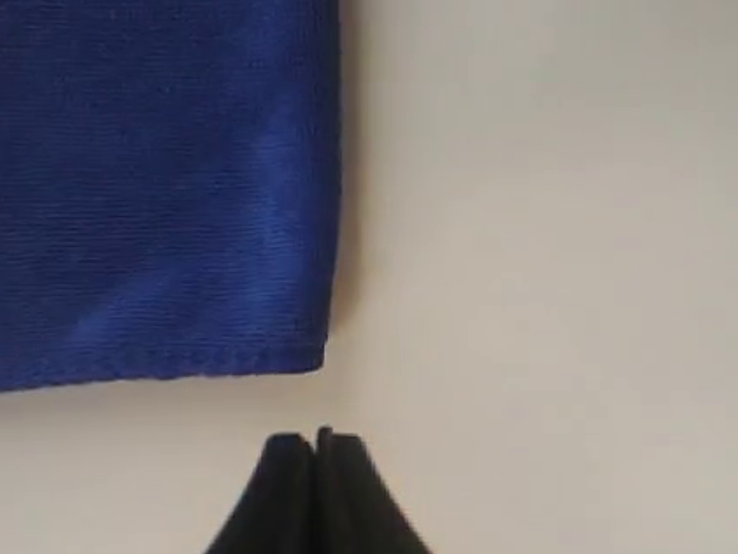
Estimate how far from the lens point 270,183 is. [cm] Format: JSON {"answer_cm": 19.4}
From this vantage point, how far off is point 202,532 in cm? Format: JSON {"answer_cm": 20.3}
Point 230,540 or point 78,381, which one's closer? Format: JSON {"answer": "point 230,540"}
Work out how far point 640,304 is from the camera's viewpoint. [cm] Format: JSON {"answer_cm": 21.7}
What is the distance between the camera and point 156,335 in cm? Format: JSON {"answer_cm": 19.2}
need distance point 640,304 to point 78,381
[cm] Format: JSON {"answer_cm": 13.5}
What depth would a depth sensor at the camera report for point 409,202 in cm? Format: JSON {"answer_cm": 20.4}
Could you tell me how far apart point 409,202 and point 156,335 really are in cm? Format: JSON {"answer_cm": 6.6}
